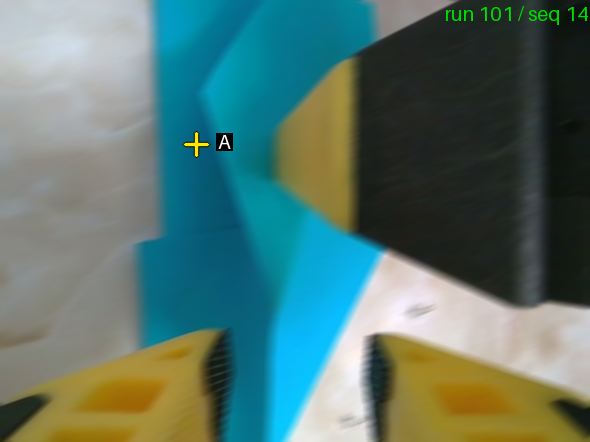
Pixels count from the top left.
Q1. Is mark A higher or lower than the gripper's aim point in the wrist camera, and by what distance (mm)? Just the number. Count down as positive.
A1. -27

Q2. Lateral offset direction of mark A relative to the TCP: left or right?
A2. left

